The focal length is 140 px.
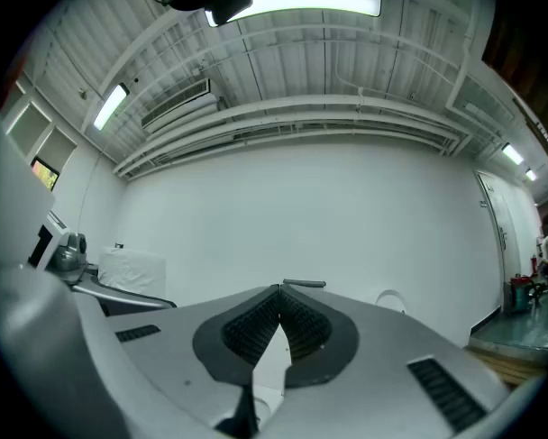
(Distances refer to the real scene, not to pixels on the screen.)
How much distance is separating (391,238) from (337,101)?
4.435 feet

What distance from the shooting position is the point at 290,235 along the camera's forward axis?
1112mm

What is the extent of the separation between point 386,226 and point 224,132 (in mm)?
1979

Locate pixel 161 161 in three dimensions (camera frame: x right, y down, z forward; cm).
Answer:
(-204.8, -103.0, 195.8)

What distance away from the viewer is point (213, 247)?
123.3cm

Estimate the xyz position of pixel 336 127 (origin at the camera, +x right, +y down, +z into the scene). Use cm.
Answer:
(71.1, -105.2, 127.9)

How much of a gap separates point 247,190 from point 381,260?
4.549 feet

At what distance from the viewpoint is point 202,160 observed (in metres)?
1.791

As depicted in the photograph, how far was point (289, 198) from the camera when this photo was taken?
1.241 m

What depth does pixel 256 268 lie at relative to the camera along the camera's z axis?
1080mm

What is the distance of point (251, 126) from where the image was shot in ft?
4.679

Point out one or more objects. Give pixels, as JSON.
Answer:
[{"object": "holder", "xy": [304, 284]}]

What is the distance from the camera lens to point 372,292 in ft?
2.678

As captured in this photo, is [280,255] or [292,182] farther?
[292,182]

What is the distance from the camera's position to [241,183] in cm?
144.1

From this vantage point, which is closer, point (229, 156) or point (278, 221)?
point (278, 221)

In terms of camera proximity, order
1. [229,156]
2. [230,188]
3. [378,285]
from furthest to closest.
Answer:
[229,156] → [230,188] → [378,285]

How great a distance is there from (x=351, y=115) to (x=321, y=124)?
407 millimetres
